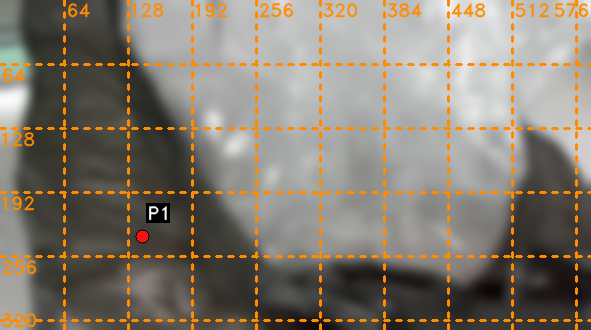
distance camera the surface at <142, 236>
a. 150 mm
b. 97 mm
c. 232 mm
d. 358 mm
a
